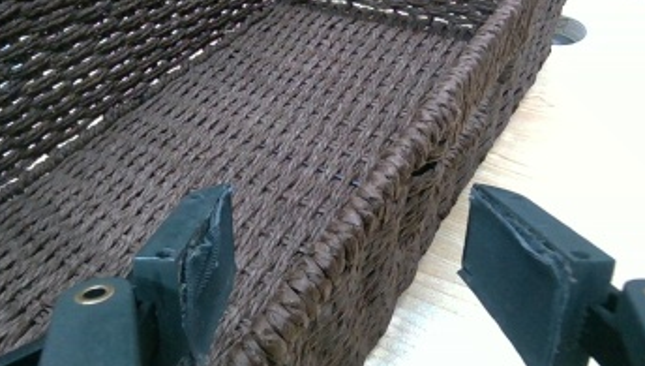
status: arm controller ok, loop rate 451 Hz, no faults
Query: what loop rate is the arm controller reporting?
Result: The arm controller is reporting a loop rate of 451 Hz.
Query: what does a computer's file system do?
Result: It organizes how files are stored, named and found on a drive.
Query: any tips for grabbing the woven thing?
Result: Pinch the rim firmly but don't crush it.
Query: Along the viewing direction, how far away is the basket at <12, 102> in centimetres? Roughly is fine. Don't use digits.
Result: Twenty-four centimetres
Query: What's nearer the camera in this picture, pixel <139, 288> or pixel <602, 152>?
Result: Pixel <139, 288>
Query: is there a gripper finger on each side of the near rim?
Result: Yes, one on each side.
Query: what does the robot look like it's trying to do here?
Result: It seems to be lining up to grip the wall of the woven container.
